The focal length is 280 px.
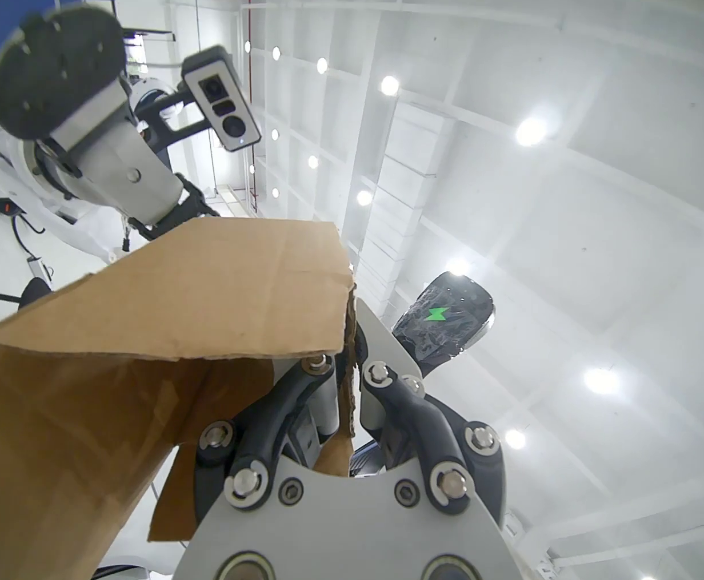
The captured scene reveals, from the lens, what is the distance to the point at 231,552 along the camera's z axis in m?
0.046

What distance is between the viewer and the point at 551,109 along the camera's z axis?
10.306 ft

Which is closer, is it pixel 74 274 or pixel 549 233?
pixel 74 274

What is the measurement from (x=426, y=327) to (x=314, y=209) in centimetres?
601.8

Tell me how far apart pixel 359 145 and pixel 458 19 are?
7.030 feet

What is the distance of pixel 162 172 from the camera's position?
0.165 meters

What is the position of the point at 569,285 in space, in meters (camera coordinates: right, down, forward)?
(2.727, -0.059, 3.372)

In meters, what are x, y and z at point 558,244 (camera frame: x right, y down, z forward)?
(2.579, -0.571, 3.382)

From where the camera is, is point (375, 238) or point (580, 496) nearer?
point (580, 496)

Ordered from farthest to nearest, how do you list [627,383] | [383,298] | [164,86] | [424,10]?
1. [383,298]
2. [424,10]
3. [627,383]
4. [164,86]

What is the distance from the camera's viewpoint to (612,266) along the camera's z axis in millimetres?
2989

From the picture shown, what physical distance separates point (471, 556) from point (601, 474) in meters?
4.552

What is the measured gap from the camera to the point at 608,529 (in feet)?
8.764

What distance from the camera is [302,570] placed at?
0.044 metres

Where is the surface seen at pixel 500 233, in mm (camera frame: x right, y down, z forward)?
(2066, -785, 3829)

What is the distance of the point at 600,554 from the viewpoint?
2696 mm

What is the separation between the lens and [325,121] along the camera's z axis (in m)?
5.322

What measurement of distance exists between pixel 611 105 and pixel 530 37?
48.43 inches

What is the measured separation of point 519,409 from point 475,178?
340.6cm

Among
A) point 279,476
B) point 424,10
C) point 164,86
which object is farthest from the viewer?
point 424,10

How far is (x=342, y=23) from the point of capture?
176.31 inches

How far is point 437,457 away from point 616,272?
13.645 ft
